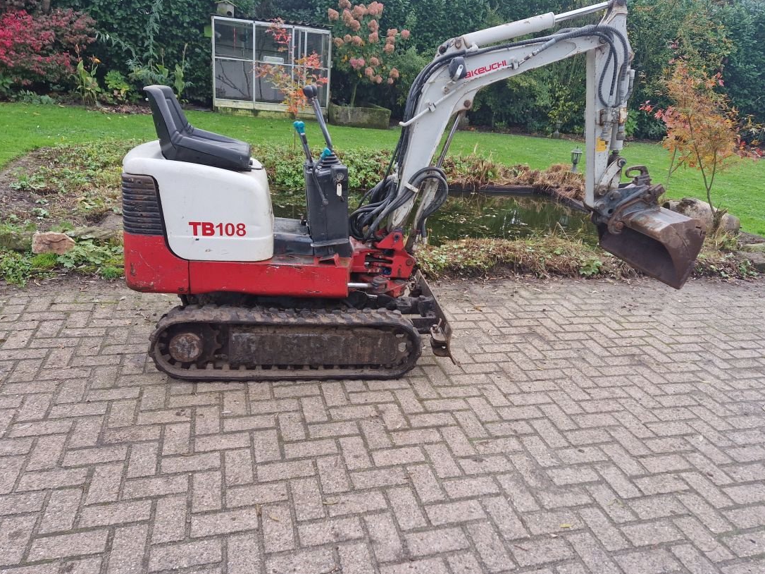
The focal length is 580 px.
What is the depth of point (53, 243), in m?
5.10
